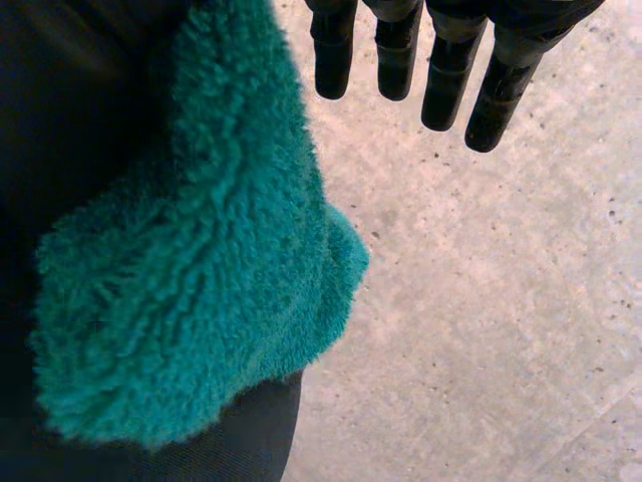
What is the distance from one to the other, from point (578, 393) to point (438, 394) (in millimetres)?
229

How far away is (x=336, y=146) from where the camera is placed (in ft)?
1.854

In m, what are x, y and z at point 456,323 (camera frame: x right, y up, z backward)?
(0.215, -0.133, -0.609)

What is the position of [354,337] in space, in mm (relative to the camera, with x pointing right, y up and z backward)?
(57, -154, -608)

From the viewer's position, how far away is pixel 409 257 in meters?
0.592

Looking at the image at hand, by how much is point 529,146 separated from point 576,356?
0.343 metres

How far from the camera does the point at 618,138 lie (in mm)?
574

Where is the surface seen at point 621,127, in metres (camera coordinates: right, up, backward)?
(0.444, 0.162, -0.572)

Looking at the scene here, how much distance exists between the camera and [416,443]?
0.638m

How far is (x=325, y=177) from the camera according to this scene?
57.1cm

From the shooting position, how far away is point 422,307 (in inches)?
23.78

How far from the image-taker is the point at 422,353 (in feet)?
2.019

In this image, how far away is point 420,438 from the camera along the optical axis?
63.7cm

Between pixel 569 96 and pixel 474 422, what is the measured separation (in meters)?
0.518

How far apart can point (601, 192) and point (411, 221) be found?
0.289m

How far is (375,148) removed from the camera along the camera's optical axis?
56.7cm

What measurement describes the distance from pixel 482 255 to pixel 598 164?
0.709 ft

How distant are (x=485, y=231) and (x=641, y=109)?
283 millimetres
